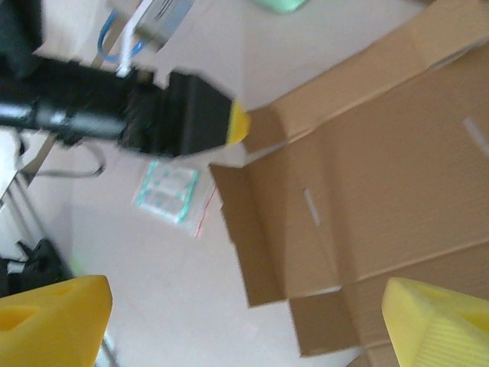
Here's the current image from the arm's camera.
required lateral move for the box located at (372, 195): right
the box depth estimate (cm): 26.7
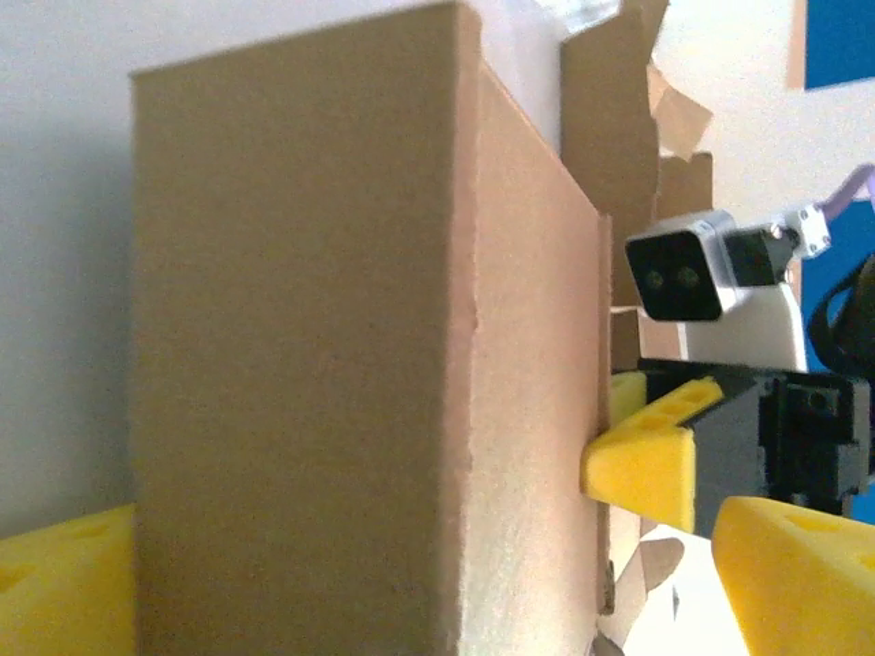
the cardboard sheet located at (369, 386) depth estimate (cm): 6.4
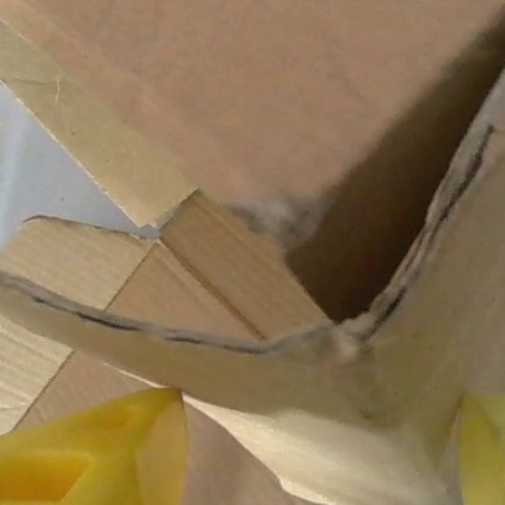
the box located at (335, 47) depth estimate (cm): 6.7
